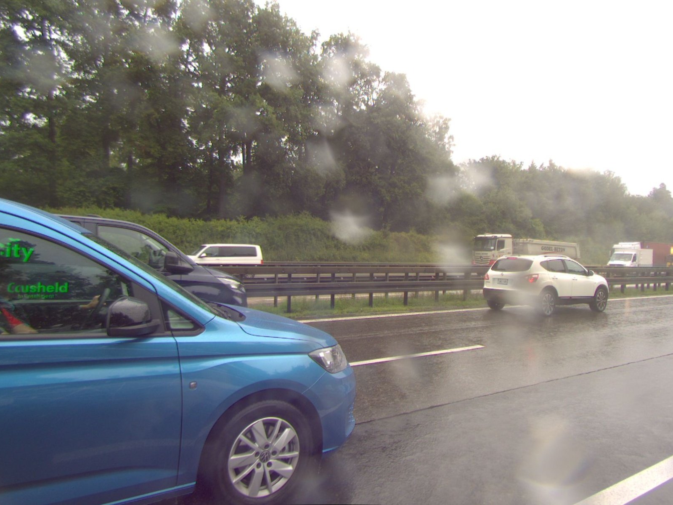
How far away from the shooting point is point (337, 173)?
46562 mm

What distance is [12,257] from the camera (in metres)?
1.92

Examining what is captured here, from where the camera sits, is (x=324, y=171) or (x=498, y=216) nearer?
(x=324, y=171)

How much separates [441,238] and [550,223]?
36.0 metres

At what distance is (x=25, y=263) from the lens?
1920mm

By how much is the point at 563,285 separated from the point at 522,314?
1.84m

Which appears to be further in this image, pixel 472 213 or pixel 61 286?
pixel 472 213

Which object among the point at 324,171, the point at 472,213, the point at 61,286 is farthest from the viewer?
the point at 472,213

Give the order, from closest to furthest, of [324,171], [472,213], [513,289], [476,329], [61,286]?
[61,286], [513,289], [476,329], [324,171], [472,213]

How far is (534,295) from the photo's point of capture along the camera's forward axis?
10791 mm

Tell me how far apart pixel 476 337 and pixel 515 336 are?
116cm

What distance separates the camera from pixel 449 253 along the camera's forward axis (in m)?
53.6

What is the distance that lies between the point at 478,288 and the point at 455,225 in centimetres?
5888

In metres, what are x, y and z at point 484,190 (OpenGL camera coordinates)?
(27.63, 11.18, -76.83)

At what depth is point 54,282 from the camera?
198cm

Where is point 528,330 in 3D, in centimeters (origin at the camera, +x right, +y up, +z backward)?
(495, -194, -1064)

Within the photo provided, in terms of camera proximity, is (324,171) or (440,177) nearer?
(324,171)

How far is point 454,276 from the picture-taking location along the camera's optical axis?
540 inches

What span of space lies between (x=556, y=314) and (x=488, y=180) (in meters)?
73.2

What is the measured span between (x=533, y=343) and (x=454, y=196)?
64615 mm

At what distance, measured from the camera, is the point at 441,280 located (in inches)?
525

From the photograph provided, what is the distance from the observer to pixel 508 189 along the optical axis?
7143cm

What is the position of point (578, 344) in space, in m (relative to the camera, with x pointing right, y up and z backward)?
(6.81, -2.45, -11.56)
